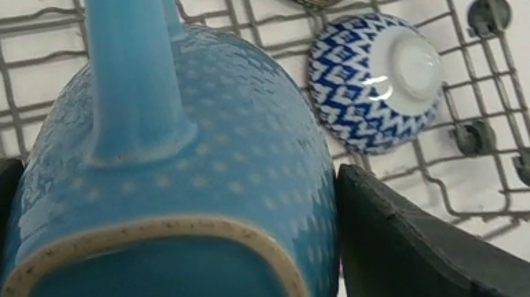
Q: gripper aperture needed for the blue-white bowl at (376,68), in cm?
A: 9.8 cm
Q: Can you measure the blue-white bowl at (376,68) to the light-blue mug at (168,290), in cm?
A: 37.0 cm
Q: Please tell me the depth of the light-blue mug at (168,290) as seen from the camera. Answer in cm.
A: 9.0 cm
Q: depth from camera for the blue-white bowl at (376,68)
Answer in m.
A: 0.431 m
